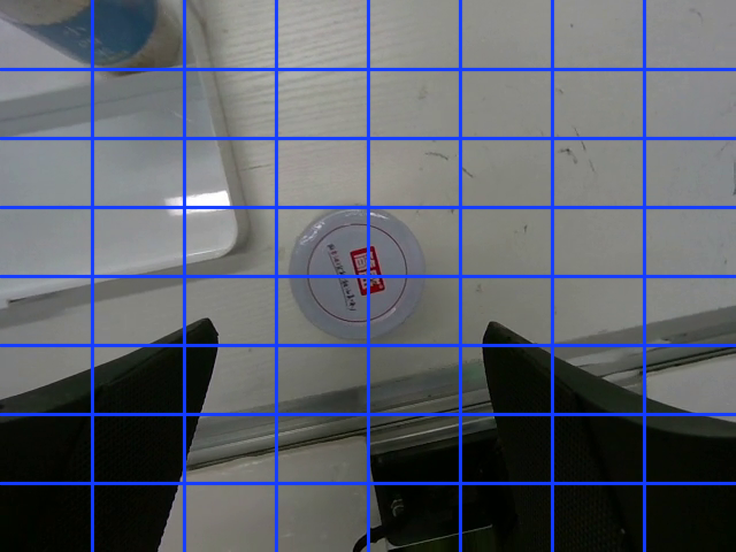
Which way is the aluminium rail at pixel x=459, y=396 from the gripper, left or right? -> Right
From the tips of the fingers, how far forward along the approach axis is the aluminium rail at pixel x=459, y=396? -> Approximately 5.9 centimetres
